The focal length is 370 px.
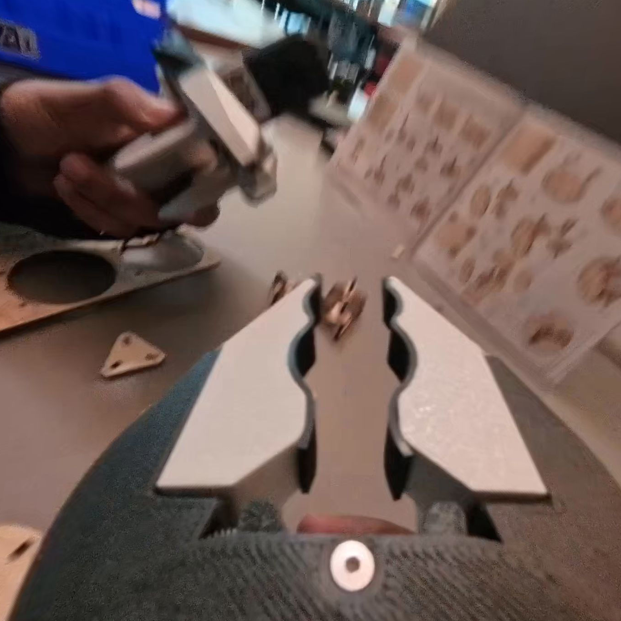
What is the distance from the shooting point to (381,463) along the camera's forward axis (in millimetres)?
206

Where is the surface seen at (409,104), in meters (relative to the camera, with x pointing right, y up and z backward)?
(0.111, 0.223, -0.389)

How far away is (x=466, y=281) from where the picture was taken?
1.092 feet

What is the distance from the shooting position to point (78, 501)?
0.066 m

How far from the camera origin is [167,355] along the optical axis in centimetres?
22.7

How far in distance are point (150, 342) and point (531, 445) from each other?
21.3 centimetres

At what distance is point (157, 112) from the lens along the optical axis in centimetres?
17.3

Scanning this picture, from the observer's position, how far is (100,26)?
414mm

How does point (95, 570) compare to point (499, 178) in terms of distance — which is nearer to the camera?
point (95, 570)

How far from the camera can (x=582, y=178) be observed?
0.882 feet

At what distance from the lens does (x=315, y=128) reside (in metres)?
0.582

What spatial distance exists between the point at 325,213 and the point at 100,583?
375 millimetres

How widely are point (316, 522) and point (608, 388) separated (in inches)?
11.85

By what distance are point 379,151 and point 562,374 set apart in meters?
0.300

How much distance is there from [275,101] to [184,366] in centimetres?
18.8

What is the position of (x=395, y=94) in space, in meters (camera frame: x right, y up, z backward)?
(0.098, 0.241, -0.403)

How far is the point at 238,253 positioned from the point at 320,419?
158mm

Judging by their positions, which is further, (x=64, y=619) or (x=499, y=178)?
(x=499, y=178)

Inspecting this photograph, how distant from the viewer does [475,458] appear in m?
0.065

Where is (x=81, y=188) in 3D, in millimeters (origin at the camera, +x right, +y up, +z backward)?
(-114, 62, -203)
